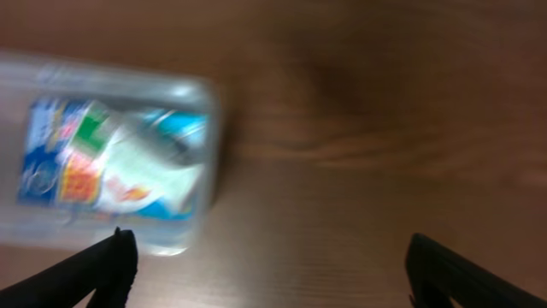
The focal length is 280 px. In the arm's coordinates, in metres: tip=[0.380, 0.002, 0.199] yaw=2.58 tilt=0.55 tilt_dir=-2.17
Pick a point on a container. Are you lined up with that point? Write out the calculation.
Container: at (152, 97)
Going straight down, the gripper lands at: (267, 207)
Error right in the picture ≈ -0.130 m
Error up in the picture ≈ 0.122 m
Picture right, in the arm's axes = (cos(yaw), sin(yaw)) = (cos(2.58), sin(2.58)) = (-0.846, 0.533)
Picture up, in the arm's axes = (-sin(yaw), cos(yaw)) = (-0.533, -0.846)
Move = error right × picture right + error up × picture up = -0.130 × (-0.846, 0.533) + 0.122 × (-0.533, -0.846) = (0.045, -0.173) m
Target = tip + move = (0.380, 0.002) + (0.045, -0.173) = (0.425, -0.171) m
Length of the move = √(0.045² + (-0.173)²) = 0.179 m
Lined up (within 0.02 m)? 0.179 ≥ 0.02, so no
